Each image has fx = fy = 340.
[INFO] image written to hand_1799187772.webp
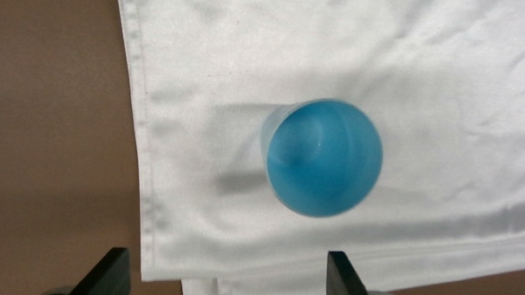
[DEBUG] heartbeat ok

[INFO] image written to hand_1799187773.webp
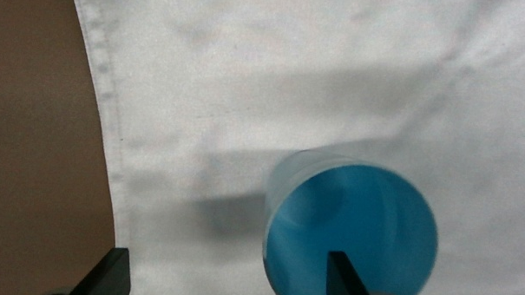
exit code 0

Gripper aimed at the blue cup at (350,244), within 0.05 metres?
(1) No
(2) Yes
(1)
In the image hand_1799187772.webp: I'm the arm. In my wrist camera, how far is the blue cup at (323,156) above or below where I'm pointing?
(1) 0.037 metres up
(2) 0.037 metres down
(1)
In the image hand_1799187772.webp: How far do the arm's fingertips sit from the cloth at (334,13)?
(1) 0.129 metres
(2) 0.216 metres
(2)
